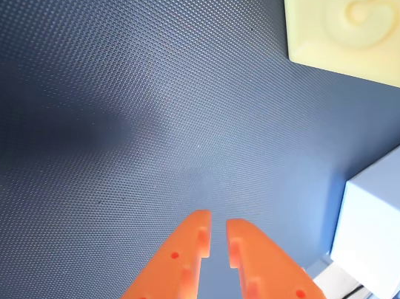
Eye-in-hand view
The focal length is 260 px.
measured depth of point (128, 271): 19.9 cm
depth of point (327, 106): 22.8 cm
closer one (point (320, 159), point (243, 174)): Point (243, 174)
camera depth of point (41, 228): 15.1 cm
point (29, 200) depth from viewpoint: 14.2 cm
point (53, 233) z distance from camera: 15.6 cm
